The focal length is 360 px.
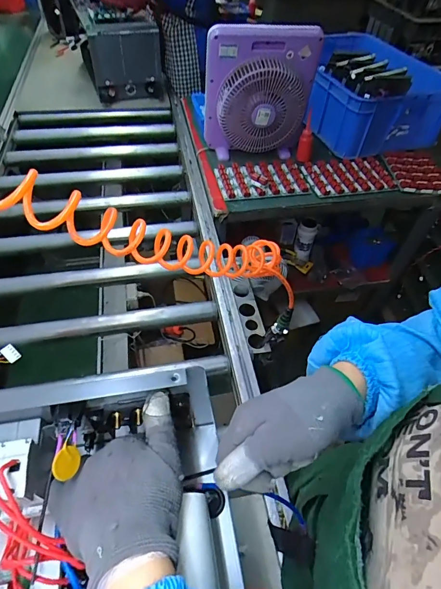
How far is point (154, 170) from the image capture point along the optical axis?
1.170 metres

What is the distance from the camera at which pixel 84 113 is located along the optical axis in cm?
136.0

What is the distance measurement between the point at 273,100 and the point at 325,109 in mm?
251

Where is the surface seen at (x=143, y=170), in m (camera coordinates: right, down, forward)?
(-0.249, -0.401, 1.160)

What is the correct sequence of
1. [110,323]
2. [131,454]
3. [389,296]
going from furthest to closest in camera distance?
1. [389,296]
2. [110,323]
3. [131,454]

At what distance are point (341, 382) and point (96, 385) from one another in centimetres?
19.6

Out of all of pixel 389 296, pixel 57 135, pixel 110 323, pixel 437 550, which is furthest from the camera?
pixel 389 296

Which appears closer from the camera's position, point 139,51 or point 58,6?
point 139,51

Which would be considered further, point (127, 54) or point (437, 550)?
point (127, 54)

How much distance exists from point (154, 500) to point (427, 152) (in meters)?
1.340

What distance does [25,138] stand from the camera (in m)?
1.284

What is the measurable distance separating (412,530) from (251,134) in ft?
3.533

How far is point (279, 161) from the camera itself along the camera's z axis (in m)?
1.147

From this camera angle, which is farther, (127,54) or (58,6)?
(58,6)

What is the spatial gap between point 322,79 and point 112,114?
77.6 centimetres

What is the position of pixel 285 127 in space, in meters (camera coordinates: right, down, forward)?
(0.197, -0.509, 1.089)

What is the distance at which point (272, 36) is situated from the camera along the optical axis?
904 millimetres

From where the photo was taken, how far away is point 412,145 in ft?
3.965

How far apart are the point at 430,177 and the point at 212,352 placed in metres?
0.911

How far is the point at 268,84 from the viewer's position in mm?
978

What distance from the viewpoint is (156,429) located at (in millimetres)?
295

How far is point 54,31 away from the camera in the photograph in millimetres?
1806

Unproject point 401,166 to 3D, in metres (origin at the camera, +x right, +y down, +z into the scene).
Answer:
(0.580, -0.409, 1.147)
